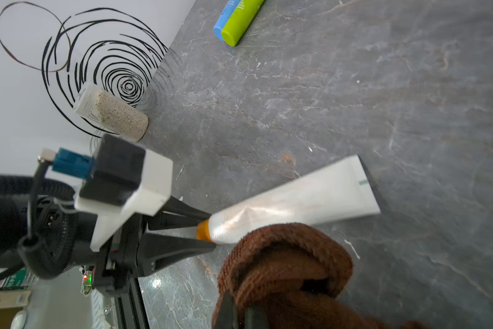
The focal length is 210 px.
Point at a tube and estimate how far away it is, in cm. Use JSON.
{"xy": [330, 195], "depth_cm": 16.7}
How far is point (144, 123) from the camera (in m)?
0.459
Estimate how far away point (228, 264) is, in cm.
9.3
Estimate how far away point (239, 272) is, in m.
0.089
